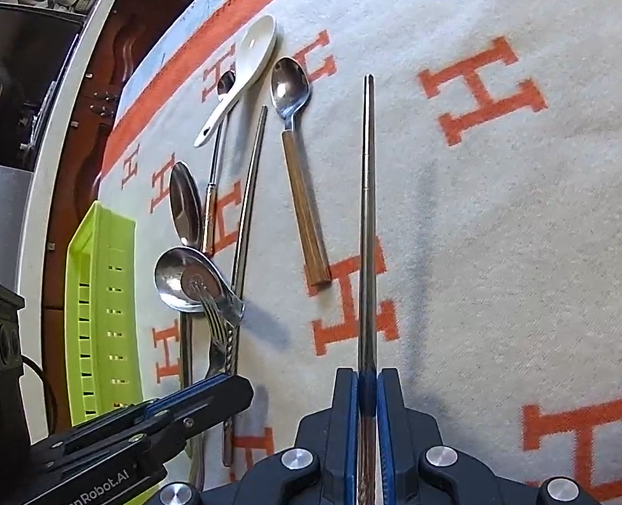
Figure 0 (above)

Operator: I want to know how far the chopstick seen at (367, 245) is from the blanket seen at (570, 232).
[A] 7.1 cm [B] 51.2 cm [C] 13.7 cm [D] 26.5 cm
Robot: [A] 7.1 cm
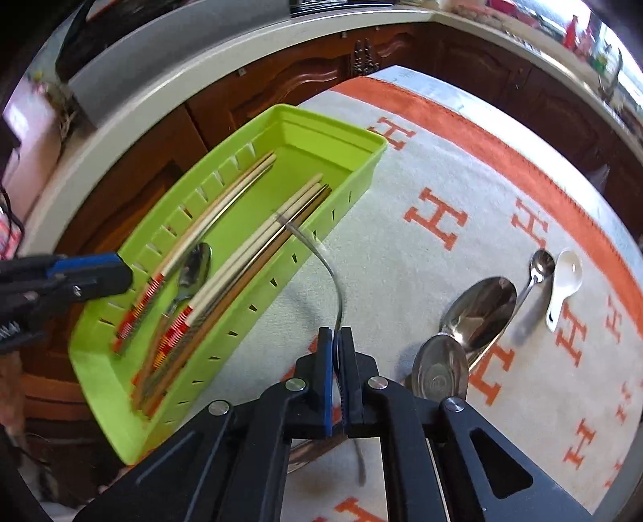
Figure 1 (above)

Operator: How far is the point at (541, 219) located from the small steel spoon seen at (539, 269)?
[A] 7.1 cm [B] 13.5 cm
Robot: [A] 7.1 cm
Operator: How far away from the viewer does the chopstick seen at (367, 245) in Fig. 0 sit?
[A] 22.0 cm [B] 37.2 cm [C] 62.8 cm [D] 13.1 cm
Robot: [D] 13.1 cm
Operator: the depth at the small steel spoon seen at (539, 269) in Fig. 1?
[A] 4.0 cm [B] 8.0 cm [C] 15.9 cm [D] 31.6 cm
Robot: [C] 15.9 cm
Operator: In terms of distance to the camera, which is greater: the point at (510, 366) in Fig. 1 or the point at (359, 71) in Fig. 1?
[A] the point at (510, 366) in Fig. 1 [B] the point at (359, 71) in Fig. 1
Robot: [B] the point at (359, 71) in Fig. 1
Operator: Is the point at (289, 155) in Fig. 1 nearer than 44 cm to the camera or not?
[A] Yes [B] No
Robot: [A] Yes
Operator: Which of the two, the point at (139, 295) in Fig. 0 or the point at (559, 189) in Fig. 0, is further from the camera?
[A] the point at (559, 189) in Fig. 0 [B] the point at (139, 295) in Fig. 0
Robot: [B] the point at (139, 295) in Fig. 0
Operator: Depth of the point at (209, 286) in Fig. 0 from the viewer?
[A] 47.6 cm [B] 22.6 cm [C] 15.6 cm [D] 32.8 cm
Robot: [B] 22.6 cm
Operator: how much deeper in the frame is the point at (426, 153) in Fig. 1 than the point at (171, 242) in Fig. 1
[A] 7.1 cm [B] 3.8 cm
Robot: [B] 3.8 cm
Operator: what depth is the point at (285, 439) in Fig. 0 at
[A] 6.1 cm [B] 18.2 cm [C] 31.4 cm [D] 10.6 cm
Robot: [B] 18.2 cm
